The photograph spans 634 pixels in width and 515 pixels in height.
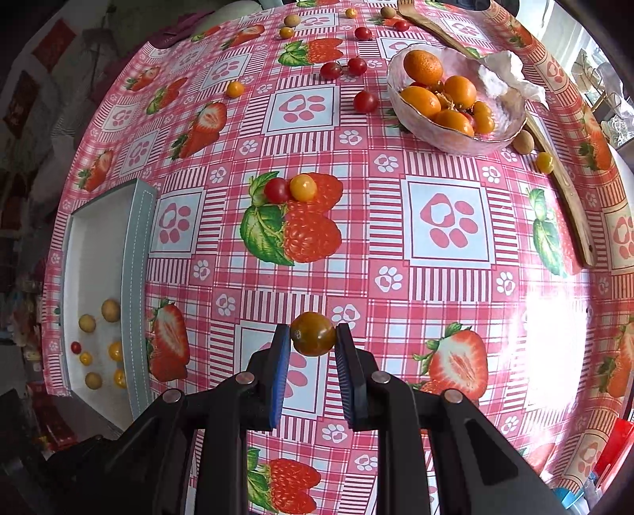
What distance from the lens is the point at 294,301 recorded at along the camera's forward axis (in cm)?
18.2

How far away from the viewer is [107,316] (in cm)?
19.8

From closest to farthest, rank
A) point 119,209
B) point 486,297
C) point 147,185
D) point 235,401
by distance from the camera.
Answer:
point 235,401, point 486,297, point 147,185, point 119,209

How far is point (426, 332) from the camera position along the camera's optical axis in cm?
15.7

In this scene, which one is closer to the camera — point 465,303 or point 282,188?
point 465,303

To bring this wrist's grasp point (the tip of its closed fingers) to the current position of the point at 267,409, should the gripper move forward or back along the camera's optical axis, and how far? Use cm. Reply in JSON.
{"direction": "back", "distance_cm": 6.4}

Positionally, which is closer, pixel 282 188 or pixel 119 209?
pixel 282 188

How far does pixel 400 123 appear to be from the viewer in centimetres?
18.2

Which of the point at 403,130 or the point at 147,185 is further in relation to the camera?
the point at 147,185

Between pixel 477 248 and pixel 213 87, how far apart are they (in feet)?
1.19

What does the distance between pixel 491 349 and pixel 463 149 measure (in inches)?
6.00

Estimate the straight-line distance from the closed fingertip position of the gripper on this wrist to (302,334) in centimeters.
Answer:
1.6

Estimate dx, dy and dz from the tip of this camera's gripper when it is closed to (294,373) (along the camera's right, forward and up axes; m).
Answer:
(-0.014, 0.044, -0.042)

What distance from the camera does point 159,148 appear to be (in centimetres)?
25.1

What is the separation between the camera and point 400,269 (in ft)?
0.55

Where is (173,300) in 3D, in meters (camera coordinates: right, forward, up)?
(-0.133, 0.208, -0.029)

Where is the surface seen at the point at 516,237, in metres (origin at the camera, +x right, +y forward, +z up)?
(0.170, 0.147, 0.027)

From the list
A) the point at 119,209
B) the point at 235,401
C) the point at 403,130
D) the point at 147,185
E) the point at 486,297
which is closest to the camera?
the point at 235,401

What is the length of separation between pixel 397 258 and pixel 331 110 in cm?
15.6

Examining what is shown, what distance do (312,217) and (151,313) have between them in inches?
7.48

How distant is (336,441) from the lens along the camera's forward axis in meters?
0.16

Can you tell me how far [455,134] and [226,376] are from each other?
25.5 cm

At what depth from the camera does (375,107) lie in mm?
180

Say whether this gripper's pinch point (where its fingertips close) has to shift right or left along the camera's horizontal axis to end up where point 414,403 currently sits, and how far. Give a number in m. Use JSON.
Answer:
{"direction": "right", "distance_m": 0.029}

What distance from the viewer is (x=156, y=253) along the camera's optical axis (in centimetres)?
22.0

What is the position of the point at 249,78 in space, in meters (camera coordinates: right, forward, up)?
(-0.080, 0.235, 0.247)

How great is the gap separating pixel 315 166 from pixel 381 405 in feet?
0.60
